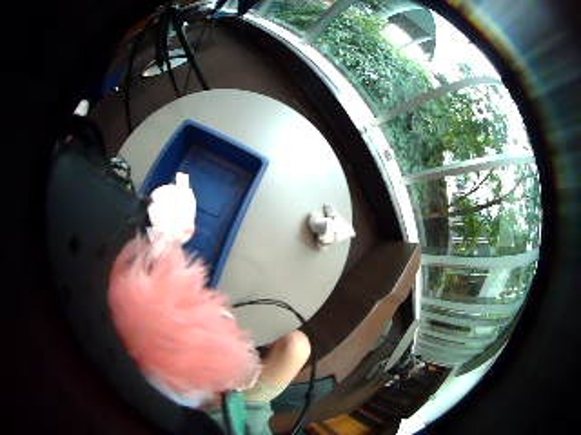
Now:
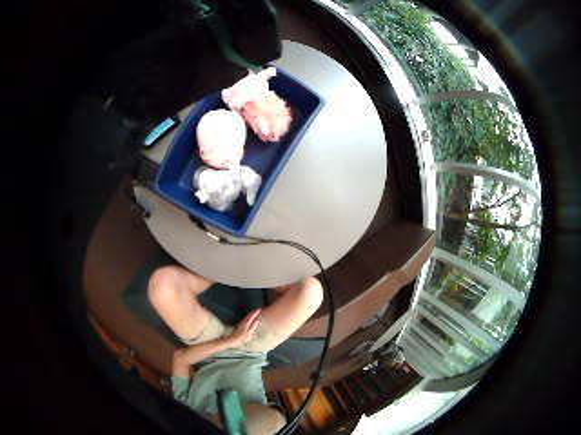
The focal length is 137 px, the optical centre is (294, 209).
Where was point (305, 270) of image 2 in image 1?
[286, 325]
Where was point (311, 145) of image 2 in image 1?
[265, 200]
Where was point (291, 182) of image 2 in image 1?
[250, 245]
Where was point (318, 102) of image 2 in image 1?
[261, 163]
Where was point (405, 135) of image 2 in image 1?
[368, 159]
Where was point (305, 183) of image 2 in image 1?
[266, 244]
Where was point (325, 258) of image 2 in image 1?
[304, 309]
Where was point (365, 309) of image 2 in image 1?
[365, 337]
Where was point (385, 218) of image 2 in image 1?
[363, 245]
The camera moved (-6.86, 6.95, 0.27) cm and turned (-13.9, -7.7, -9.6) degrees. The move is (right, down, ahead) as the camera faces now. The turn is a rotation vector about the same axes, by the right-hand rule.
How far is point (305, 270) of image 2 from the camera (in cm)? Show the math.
In image 1: (286, 325)
Lens distortion: too large to triangulate
Estimated depth ≈ 45.2 cm
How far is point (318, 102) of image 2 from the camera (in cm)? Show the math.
In image 1: (261, 163)
Lens distortion: too large to triangulate
Estimated depth ≈ 27.2 cm
